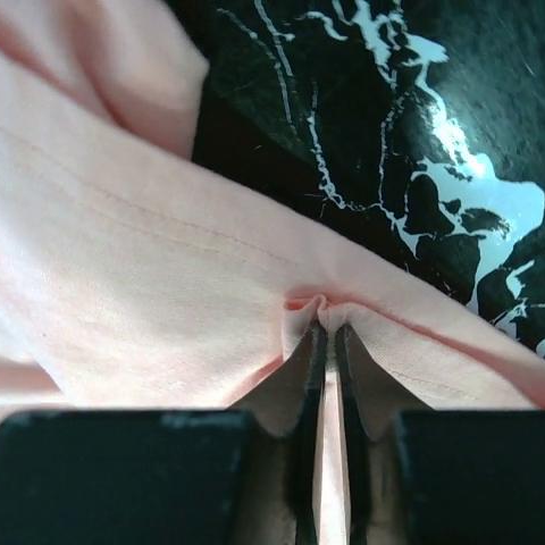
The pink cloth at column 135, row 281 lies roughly 6.3 centimeters from the fingertips.
